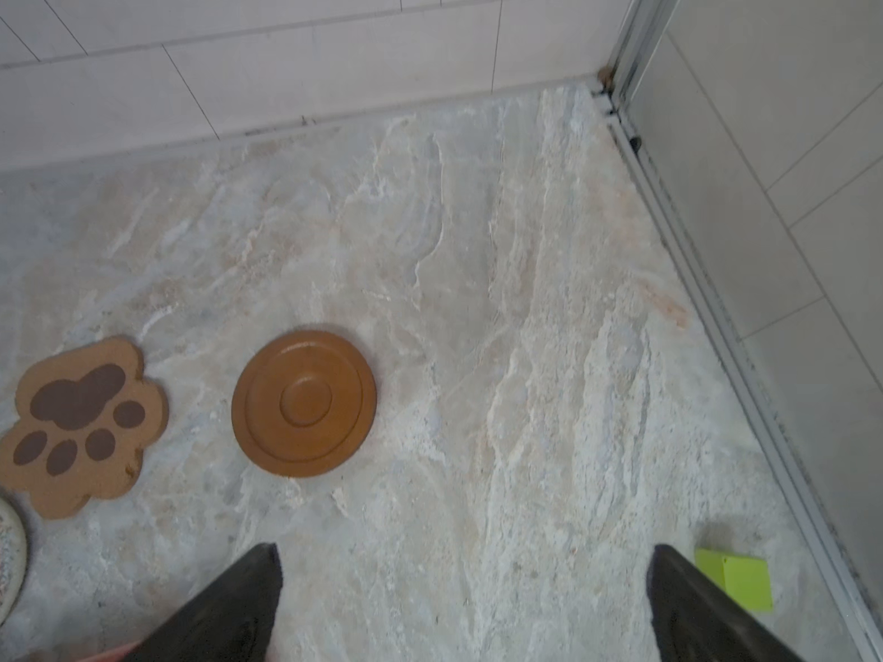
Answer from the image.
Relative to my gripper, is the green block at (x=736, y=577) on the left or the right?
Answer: right
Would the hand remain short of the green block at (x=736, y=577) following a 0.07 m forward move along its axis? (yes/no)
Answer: Yes
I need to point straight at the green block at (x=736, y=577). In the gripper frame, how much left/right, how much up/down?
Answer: Right: 0.189 m, down: 0.147 m
